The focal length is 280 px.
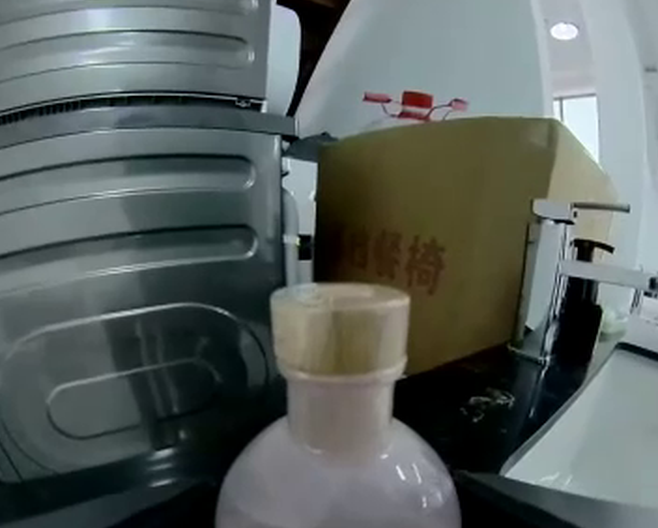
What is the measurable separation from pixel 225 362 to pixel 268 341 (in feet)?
0.240

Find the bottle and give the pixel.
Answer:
(337,502)

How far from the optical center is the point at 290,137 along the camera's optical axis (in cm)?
42.4

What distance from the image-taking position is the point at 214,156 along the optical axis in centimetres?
36.6

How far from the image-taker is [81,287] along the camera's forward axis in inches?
11.46

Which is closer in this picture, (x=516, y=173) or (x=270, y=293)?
(x=516, y=173)

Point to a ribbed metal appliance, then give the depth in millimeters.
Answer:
(98,234), 300 millimeters

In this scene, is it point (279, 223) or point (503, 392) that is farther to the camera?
point (279, 223)

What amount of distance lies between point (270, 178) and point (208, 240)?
122mm

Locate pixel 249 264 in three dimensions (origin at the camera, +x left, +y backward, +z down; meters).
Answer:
(0.113, -0.402, -0.001)

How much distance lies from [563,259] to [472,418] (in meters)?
0.197

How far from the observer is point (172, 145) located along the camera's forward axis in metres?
0.338

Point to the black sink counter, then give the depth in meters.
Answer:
(492,420), 0.157 meters

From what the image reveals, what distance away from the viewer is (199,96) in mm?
349

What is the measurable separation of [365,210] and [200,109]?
0.341 m

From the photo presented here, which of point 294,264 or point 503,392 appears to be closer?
point 503,392

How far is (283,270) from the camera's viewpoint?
0.431 meters

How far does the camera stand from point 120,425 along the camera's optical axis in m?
0.309

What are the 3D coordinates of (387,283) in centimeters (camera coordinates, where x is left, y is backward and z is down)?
(-11.0, -52.4, 3.5)

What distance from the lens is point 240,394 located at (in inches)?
15.79
